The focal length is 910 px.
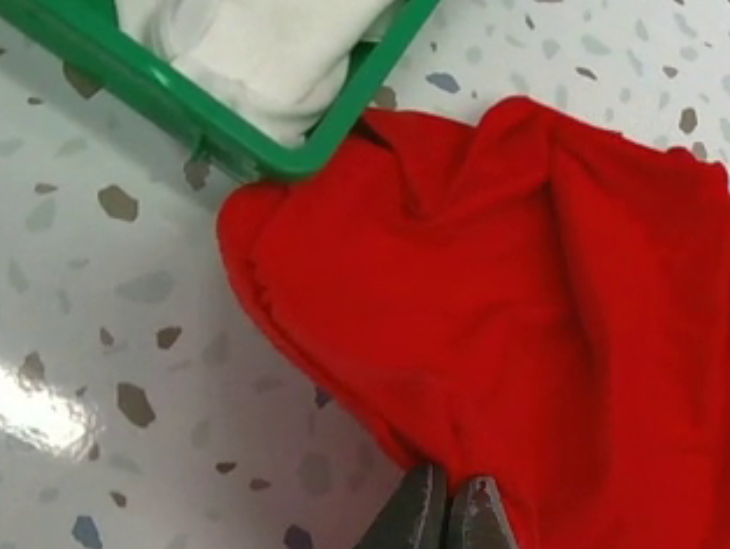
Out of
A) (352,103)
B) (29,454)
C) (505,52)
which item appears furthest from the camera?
(505,52)

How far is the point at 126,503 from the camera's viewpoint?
388 mm

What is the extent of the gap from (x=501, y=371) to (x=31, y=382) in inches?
8.09

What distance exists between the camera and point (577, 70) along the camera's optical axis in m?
0.54

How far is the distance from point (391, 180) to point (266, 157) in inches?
3.09

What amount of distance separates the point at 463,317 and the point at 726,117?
257 mm

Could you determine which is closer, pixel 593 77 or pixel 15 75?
pixel 15 75

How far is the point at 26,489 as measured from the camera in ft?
1.25

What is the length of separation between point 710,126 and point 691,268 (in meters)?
0.12

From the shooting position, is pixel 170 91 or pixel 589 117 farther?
pixel 589 117

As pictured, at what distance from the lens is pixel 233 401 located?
414 millimetres

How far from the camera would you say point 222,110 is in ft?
1.29

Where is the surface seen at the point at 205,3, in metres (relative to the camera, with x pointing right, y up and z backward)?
(-0.072, 0.124, -0.442)

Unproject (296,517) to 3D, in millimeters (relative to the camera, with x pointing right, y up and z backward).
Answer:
(-30, -108, -406)

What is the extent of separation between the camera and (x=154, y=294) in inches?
16.54

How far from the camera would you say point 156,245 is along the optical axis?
428 mm

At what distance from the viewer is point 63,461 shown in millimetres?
387

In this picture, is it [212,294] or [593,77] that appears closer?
[212,294]

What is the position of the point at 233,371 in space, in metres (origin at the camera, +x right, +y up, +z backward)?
(-0.058, -0.044, -0.419)

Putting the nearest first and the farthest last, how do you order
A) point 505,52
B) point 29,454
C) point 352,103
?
point 29,454, point 352,103, point 505,52

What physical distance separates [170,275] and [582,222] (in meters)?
0.20

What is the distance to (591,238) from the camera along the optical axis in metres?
0.47

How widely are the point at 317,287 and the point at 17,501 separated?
0.486 feet
